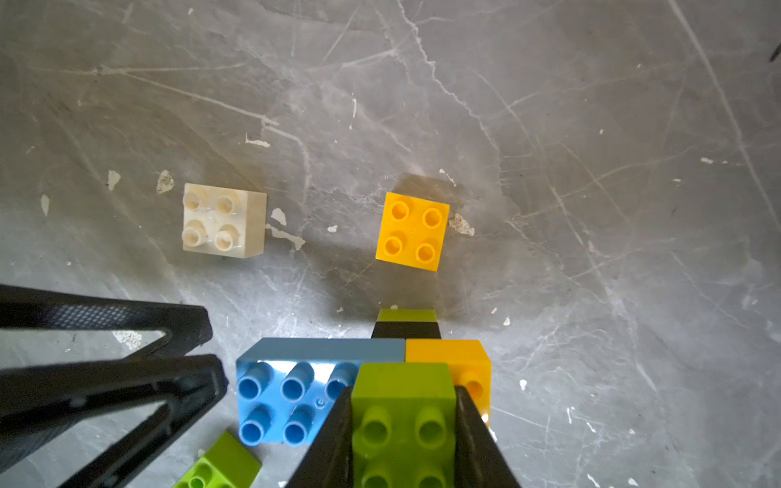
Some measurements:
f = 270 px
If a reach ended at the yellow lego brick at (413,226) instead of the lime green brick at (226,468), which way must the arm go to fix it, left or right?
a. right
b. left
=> b. left
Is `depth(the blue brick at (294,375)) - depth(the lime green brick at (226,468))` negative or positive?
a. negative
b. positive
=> a. negative
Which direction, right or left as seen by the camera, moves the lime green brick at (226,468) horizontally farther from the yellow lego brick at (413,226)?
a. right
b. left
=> b. left
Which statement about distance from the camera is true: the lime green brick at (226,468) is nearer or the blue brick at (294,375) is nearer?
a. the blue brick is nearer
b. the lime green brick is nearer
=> a. the blue brick is nearer
